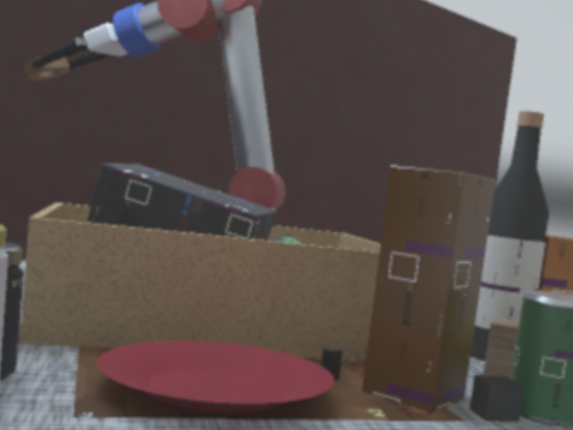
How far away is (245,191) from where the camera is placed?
1.100 meters

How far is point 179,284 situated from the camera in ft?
2.409

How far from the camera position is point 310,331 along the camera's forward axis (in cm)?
76.6

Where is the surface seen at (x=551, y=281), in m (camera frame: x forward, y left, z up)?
(0.858, -0.322, -0.080)

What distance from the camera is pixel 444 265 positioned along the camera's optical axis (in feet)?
1.993

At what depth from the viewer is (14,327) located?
22.96 inches

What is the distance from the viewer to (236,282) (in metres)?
0.746

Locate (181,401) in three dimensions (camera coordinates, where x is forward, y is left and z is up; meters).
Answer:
(0.540, 0.077, -0.139)

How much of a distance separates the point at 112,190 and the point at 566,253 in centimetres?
53.1

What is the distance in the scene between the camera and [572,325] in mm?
596

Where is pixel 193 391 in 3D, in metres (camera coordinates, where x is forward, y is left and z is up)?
(0.590, 0.075, -0.144)

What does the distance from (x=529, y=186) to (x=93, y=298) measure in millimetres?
499

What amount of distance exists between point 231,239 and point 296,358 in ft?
0.471

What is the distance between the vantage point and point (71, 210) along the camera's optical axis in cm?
99.0

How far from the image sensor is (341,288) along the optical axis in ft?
2.528
